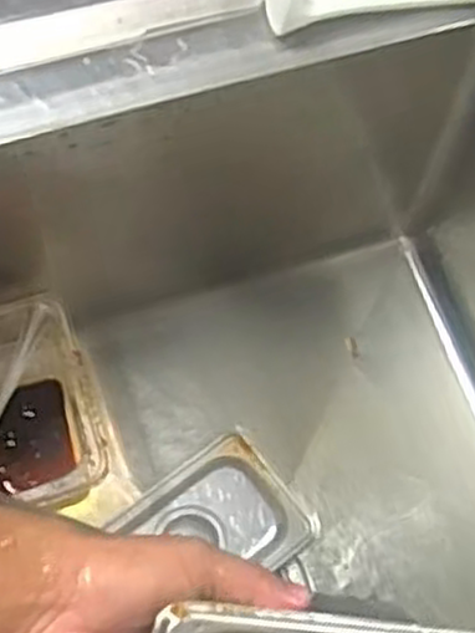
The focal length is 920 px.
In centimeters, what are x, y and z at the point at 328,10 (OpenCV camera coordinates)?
(5.4, -18.1, 53.1)

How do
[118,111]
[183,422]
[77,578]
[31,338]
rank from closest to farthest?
[77,578]
[118,111]
[31,338]
[183,422]

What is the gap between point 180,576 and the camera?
1.425ft

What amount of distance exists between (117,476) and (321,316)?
23.0 centimetres

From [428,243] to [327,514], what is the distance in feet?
0.827

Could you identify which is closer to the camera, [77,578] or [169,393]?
[77,578]

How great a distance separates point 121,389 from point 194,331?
82mm

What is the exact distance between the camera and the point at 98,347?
2.538 feet

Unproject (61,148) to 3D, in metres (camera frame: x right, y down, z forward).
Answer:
(-0.102, -0.097, 0.530)

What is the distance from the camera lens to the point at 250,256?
2.609ft

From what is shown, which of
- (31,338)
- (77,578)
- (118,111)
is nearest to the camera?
(77,578)

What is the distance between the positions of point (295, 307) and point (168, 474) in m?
0.188

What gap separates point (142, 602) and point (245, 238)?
40.7 cm

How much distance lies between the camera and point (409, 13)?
546mm

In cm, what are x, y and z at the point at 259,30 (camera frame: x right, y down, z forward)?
(1.3, -17.1, 53.8)

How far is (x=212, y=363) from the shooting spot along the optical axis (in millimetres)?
808

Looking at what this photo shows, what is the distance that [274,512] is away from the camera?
2.457ft

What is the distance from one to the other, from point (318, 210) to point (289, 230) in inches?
1.24

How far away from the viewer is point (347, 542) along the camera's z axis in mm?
731

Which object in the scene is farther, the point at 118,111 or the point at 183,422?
the point at 183,422

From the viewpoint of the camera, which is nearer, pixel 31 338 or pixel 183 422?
pixel 31 338

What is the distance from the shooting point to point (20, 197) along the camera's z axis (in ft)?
1.889

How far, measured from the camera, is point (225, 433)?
762 millimetres
